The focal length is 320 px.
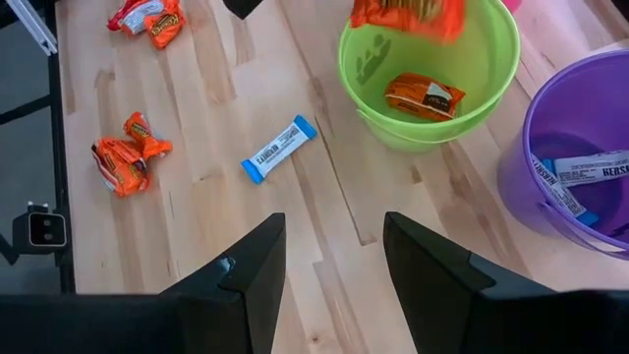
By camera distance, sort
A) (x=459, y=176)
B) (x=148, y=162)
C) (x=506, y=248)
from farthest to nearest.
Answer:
(x=148, y=162) → (x=459, y=176) → (x=506, y=248)

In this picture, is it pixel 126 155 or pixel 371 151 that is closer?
pixel 371 151

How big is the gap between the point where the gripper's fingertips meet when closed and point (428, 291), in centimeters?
3.8

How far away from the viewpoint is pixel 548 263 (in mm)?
307

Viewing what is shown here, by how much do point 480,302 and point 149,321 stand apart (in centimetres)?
5.5

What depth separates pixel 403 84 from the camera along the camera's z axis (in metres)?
0.358

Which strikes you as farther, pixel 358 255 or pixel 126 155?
pixel 126 155

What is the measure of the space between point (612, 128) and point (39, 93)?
2.566 ft

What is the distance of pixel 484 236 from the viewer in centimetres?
32.5

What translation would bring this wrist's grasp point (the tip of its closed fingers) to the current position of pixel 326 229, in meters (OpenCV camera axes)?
(0.005, 0.042, 0.251)

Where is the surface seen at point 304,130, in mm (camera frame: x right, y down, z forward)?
(-10, -54, 387)

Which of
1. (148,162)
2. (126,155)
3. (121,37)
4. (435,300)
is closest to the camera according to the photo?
(435,300)

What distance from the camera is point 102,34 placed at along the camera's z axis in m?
0.517

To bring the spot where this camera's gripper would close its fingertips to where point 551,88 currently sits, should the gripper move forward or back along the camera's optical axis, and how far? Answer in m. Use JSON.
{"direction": "forward", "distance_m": 0.133}

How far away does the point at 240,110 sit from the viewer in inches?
16.68

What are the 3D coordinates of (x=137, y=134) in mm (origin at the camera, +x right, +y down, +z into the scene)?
(-233, -55, 423)

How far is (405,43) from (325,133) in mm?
133

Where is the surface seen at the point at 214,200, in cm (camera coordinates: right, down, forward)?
(-12.2, 3.1, 39.8)

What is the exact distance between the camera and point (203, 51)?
46.2 centimetres

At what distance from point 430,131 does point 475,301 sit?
21.0 cm

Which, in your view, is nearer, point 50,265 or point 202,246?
point 202,246

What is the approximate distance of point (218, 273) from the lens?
0.208 feet

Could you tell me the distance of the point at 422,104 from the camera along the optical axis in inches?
13.57

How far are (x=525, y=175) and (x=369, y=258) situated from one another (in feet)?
0.555

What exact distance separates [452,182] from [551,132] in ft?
0.366

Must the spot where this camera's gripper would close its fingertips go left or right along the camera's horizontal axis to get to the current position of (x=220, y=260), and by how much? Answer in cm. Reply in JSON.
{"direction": "left", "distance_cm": 3.1}

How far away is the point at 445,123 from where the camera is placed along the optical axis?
0.245 meters
